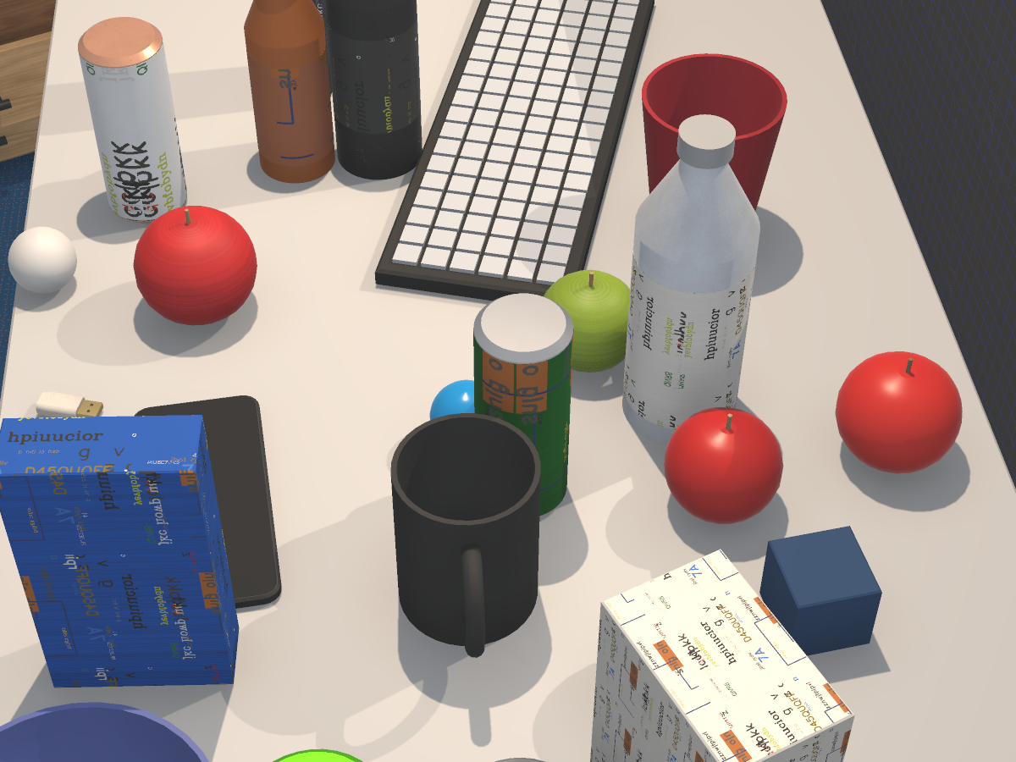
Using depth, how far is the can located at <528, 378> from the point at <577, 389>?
Approximately 0.163 m
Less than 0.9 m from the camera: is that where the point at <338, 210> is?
No
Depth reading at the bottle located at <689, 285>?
Approximately 0.966 m
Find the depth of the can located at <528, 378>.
Approximately 0.931 m
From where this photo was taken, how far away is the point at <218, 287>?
Approximately 1.088 m
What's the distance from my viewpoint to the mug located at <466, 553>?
Approximately 0.887 m
